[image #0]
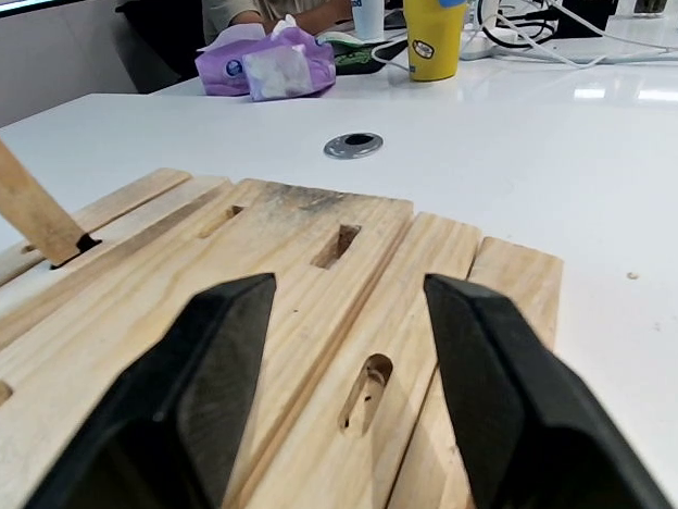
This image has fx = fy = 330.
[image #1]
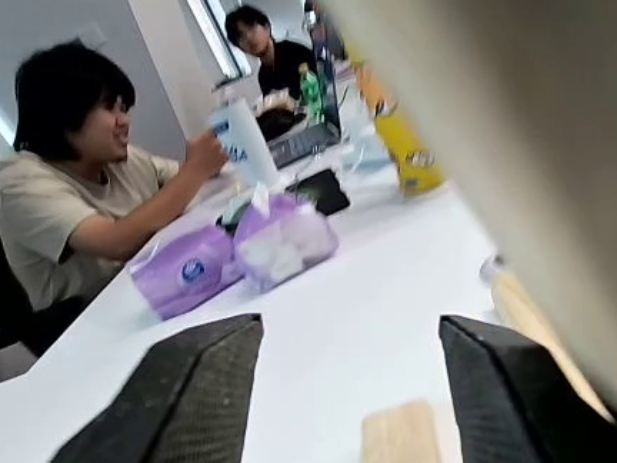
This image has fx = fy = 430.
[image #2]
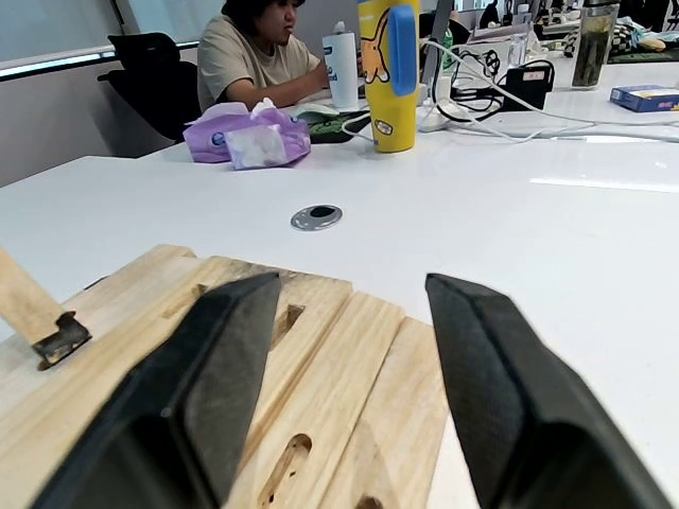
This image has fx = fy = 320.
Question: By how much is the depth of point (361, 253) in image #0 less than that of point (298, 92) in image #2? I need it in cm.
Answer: 86.6cm.

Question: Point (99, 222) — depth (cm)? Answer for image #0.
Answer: 22.8cm.

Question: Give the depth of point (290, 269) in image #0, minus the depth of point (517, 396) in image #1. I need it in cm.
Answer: 10.1cm.

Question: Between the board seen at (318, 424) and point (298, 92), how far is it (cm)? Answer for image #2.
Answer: 109.5cm.

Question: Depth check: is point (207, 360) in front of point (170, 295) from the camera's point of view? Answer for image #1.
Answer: Yes.

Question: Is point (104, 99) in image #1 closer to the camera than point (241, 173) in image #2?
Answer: No.

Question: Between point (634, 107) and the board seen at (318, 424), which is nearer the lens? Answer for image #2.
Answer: The board seen at (318, 424).

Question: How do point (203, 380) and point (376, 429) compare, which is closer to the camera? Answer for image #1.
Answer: Point (203, 380).

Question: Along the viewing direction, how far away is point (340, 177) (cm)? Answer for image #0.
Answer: 28.1cm.

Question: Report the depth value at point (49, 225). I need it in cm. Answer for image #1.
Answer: 99.5cm.

